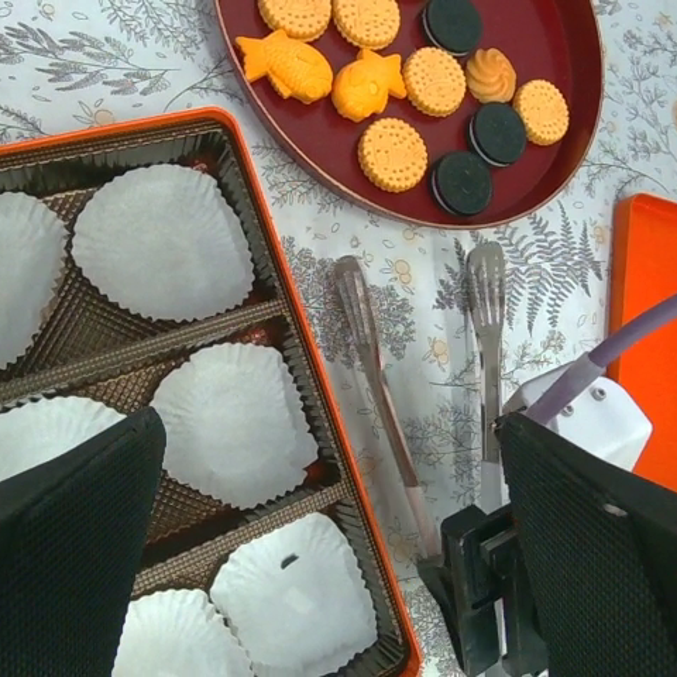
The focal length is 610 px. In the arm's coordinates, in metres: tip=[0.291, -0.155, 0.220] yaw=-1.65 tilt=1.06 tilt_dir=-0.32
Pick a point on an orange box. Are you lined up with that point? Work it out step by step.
Orange box: pixel (100, 356)
Going straight down, the gripper lands at: (196, 427)
Error right in the image ≈ -0.052 m
Error up in the image ≈ 0.033 m
Image right, in the arm's axes = (cos(yaw), sin(yaw)) = (cos(-1.65), sin(-1.65)) = (-0.079, -0.997)
Image up, in the arm's axes = (-sin(yaw), cos(yaw)) = (0.997, -0.079)
Move = error right * image right + error up * image up = -0.052 * (-0.079, -0.997) + 0.033 * (0.997, -0.079) = (0.037, 0.049) m
New position = tip + move = (0.291, -0.155) + (0.037, 0.049) = (0.328, -0.106) m
Length of the move = sqrt(0.037^2 + 0.049^2) = 0.061 m
Lined up (within 0.02 m)? 0.061 >= 0.02, so no
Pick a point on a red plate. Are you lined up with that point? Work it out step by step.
Red plate: pixel (540, 31)
Going straight down, the gripper lands at: (196, 427)
Error right in the image ≈ 0.256 m
Error up in the image ≈ 0.309 m
Image right, in the arm's axes = (cos(yaw), sin(yaw)) = (cos(-1.65), sin(-1.65)) = (-0.079, -0.997)
Image up, in the arm's axes = (-sin(yaw), cos(yaw)) = (0.997, -0.079)
Move = error right * image right + error up * image up = 0.256 * (-0.079, -0.997) + 0.309 * (0.997, -0.079) = (0.288, -0.280) m
New position = tip + move = (0.291, -0.155) + (0.288, -0.280) = (0.579, -0.435) m
Length of the move = sqrt(0.288^2 + (-0.280)^2) = 0.402 m
Lined up (within 0.02 m)? 0.402 >= 0.02, so no
